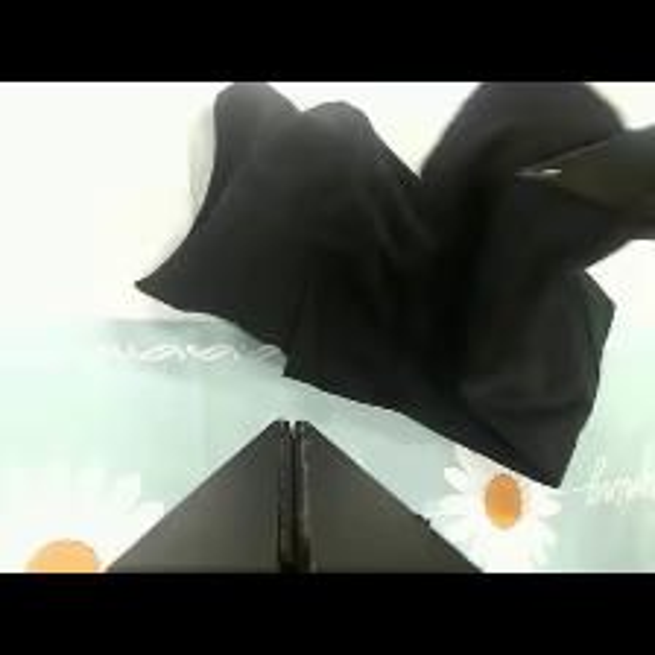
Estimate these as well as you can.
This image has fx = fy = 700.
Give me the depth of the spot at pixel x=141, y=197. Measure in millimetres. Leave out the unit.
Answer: 403
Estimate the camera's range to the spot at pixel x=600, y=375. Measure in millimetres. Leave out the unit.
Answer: 601
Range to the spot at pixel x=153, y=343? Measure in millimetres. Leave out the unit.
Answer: 394
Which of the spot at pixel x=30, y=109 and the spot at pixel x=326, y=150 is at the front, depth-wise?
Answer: spot at pixel x=30, y=109
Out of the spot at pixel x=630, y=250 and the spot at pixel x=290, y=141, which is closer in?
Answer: spot at pixel x=290, y=141
